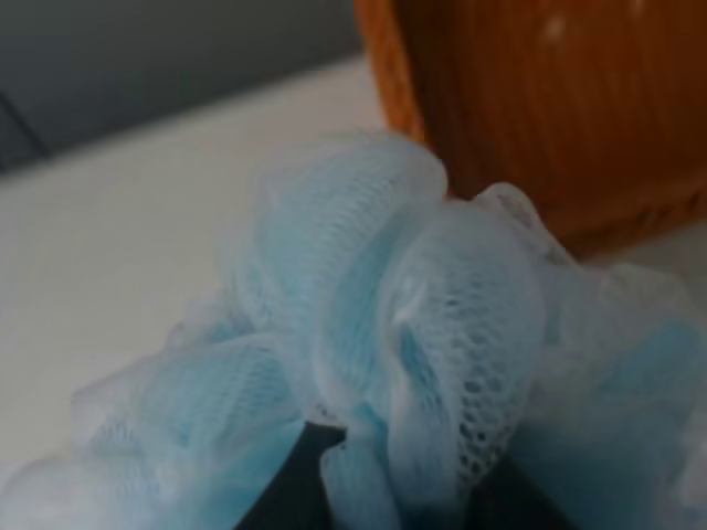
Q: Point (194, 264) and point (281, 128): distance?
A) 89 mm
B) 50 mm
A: A
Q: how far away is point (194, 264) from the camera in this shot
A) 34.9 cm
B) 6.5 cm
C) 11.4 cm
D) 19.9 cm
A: A
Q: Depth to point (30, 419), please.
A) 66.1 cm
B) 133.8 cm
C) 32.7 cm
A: C
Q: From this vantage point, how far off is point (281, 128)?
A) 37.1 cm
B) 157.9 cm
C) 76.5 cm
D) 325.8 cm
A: A
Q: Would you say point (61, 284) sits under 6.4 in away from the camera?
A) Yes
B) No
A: B
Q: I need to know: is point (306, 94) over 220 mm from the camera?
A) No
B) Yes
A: B
